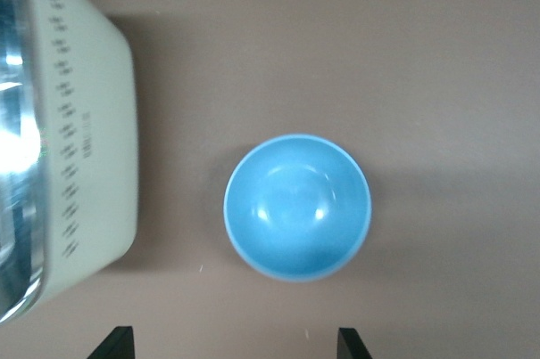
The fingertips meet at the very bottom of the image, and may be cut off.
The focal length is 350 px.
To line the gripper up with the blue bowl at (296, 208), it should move 2.0 in to the right and 2.1 in up.
